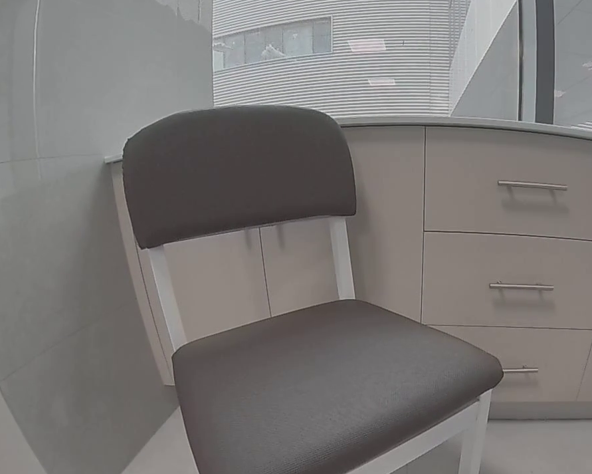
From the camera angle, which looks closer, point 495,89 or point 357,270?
point 357,270

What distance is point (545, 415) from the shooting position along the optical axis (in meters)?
0.729

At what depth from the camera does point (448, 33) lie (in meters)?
1.106

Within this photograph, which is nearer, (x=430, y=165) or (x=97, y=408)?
(x=430, y=165)

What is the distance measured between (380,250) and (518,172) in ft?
1.131

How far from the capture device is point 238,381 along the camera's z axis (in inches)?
15.56

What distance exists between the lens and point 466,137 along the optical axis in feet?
2.165

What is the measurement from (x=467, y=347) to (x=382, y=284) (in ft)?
1.218

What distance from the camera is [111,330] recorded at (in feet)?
2.914

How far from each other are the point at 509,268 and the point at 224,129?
629 mm

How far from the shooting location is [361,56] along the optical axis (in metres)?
1.230

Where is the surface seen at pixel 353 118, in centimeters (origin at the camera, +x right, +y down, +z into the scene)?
(11.0, -24.8, 72.0)

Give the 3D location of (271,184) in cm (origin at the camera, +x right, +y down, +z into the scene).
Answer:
(-4.2, -8.8, 60.4)

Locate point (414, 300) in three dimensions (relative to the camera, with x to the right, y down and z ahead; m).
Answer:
(0.270, 0.139, 0.750)

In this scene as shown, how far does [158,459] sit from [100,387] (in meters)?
0.262

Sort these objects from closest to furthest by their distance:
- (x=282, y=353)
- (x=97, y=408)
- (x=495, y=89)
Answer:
(x=282, y=353) → (x=97, y=408) → (x=495, y=89)

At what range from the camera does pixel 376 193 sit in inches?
29.14

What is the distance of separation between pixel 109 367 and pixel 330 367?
73.3 cm

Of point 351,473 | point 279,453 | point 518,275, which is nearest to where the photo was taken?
point 279,453

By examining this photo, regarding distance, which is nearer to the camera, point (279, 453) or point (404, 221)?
point (279, 453)

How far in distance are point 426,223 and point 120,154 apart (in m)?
0.794

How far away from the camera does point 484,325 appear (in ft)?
2.309

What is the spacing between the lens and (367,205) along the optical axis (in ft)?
2.462
